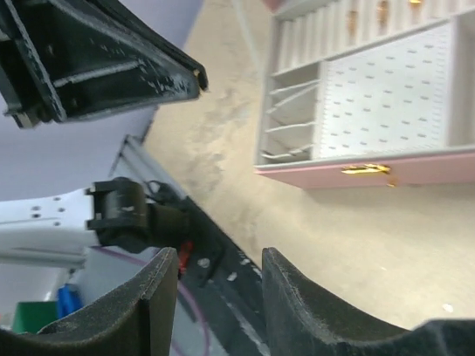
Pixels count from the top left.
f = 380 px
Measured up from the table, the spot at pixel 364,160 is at 8.1 cm.
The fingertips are 24.7 cm off the table.
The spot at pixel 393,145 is 7.6 cm above the table.
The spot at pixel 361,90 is 7.5 cm above the table.
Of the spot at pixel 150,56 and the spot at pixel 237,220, the spot at pixel 237,220 is lower.
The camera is 34.8 cm above the table.
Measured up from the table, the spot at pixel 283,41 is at 7.3 cm.
